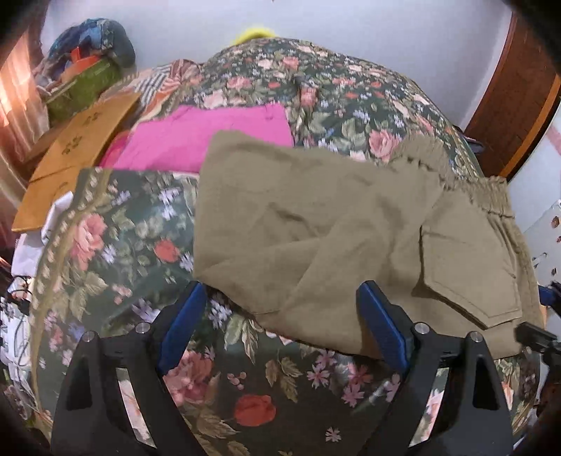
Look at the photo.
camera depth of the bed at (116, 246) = 14.9 centimetres.
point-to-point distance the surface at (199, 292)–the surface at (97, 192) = 20.6 centimetres.
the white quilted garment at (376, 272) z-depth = Not visible.
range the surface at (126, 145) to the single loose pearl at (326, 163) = Not in view.
